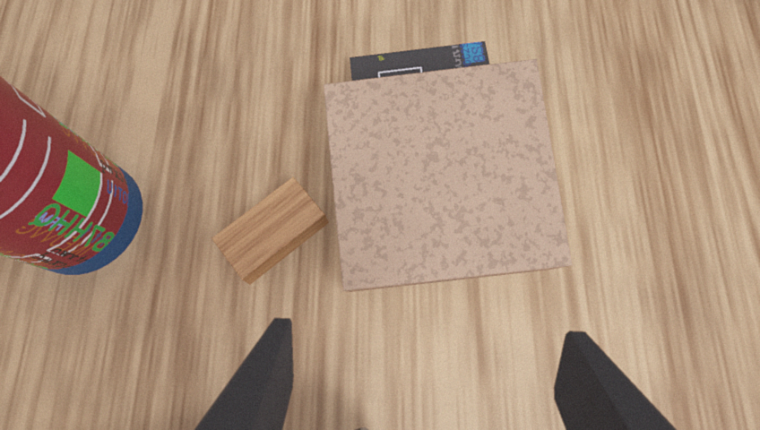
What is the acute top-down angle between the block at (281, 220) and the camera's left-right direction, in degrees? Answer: 40
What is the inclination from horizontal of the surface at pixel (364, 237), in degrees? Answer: 9
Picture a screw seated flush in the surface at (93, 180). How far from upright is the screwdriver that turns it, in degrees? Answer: 90
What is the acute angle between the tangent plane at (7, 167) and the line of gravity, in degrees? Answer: 0
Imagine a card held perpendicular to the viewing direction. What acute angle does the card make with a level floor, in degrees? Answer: 19
